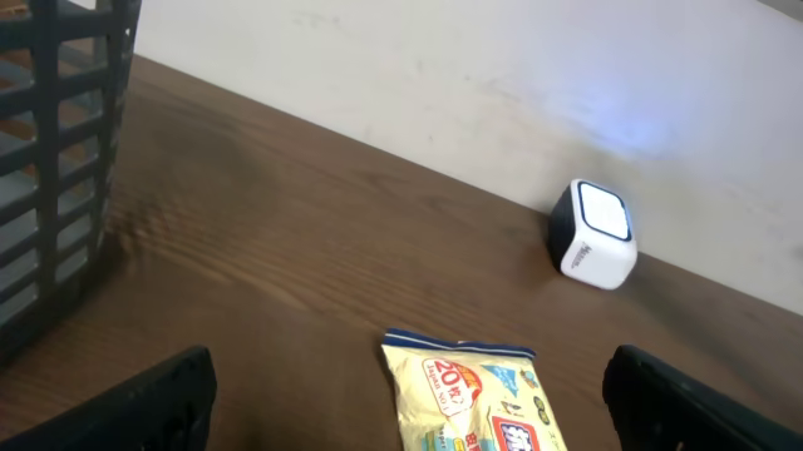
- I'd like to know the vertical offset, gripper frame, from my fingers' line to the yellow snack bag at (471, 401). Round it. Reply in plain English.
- 14 centimeters down in the wrist view.
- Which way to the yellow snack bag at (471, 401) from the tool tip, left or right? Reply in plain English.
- I'd say right.
